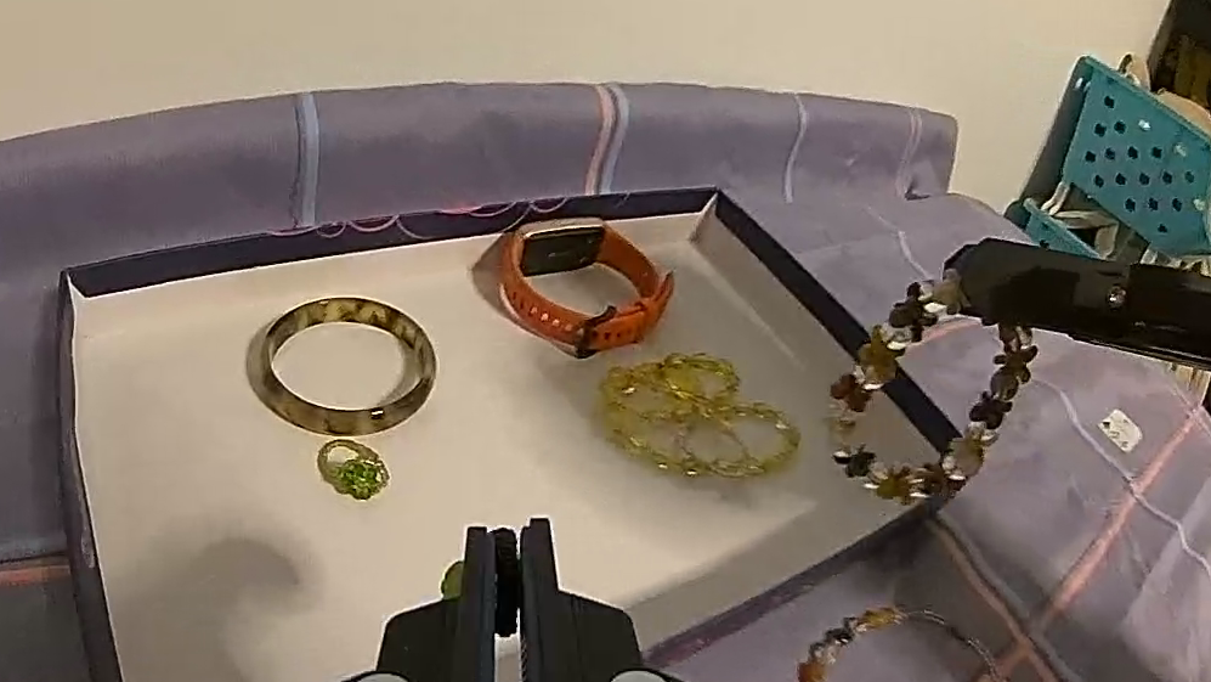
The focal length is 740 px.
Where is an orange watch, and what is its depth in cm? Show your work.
Location: (554, 244)
Endpoints: (507, 233), (647, 332)
Apparent size = sqrt((647 - 507)**2 + (332 - 233)**2) = 171 px
Physical size ~ 7.0 cm
Depth = focal length * physical size / apparent size = 740 * 7.0 / 171 = 30.3 cm
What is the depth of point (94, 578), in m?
0.163
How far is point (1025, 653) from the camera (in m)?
0.216
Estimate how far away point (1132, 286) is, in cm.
12.8
